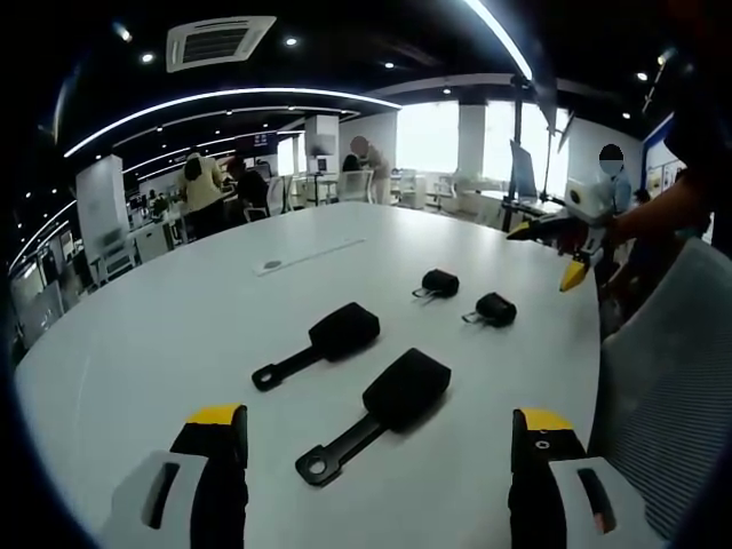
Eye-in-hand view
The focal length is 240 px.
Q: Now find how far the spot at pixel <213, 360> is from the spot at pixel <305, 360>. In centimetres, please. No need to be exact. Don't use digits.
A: twelve centimetres
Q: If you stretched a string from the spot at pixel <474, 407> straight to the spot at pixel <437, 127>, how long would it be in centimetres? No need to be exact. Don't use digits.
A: four hundred ninety-four centimetres
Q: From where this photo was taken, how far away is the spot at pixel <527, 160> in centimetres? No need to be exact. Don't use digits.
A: seventy-five centimetres
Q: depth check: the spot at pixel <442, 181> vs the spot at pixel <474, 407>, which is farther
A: the spot at pixel <442, 181>
